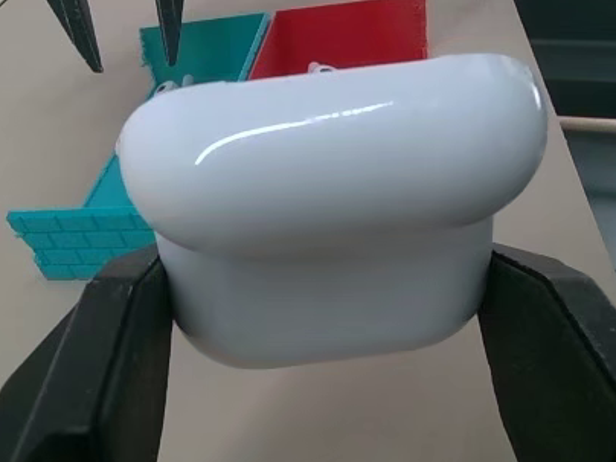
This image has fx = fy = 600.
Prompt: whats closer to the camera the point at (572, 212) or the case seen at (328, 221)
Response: Looks like the case seen at (328, 221).

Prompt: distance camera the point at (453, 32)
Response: The depth is 31.3 centimeters.

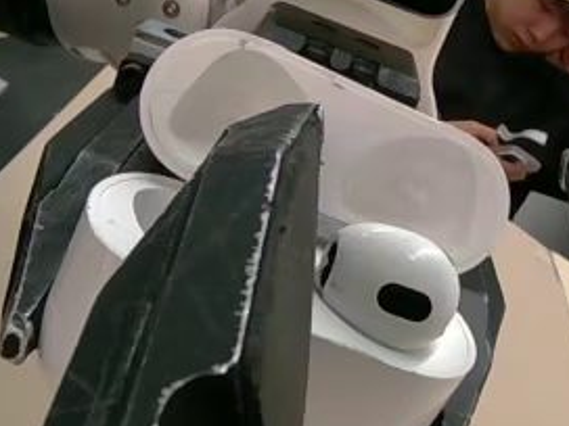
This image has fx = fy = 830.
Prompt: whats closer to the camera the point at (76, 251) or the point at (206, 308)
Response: Looks like the point at (206, 308).

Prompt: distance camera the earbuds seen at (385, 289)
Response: The depth is 10.4 centimeters.

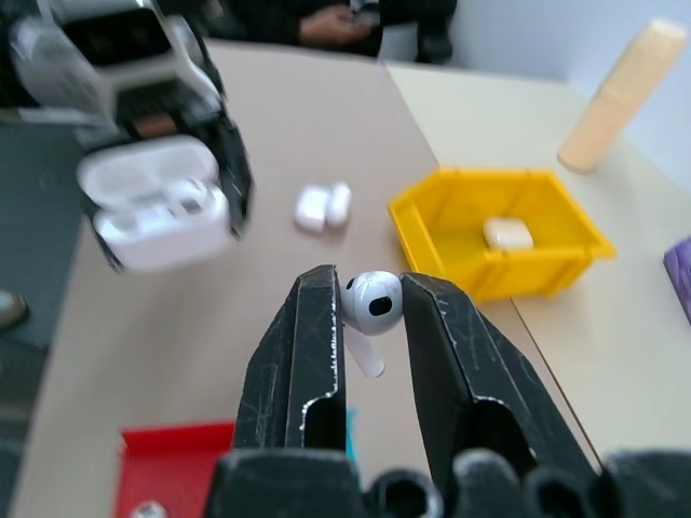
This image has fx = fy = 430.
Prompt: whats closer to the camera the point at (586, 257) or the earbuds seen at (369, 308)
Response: Looks like the earbuds seen at (369, 308).

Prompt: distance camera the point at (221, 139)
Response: The depth is 22.3 centimeters.

